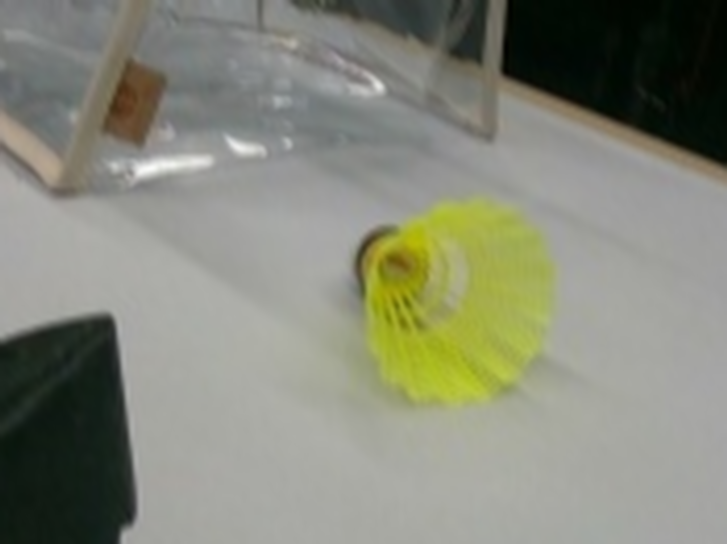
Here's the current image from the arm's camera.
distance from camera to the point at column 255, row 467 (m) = 0.25
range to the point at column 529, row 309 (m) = 0.29
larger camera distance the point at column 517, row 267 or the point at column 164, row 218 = point at column 164, row 218
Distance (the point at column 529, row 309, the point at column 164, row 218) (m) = 0.16
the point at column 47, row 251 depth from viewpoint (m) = 0.34
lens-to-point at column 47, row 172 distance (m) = 0.38
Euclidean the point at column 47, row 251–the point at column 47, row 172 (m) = 0.06
